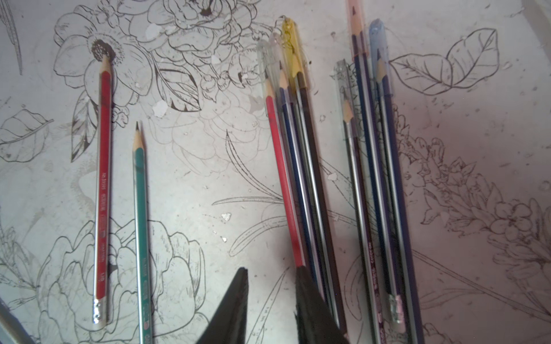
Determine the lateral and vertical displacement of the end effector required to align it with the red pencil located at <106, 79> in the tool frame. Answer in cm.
12.2 centimeters left and 7.9 centimeters up.
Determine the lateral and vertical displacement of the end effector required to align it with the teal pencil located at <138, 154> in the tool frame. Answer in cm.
9.3 centimeters left and 3.6 centimeters up.
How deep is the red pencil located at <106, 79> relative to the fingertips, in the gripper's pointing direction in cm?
9.1 centimeters.
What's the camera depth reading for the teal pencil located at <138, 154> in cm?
13.5 centimeters.
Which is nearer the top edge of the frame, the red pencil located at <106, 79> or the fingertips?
The red pencil located at <106, 79>.
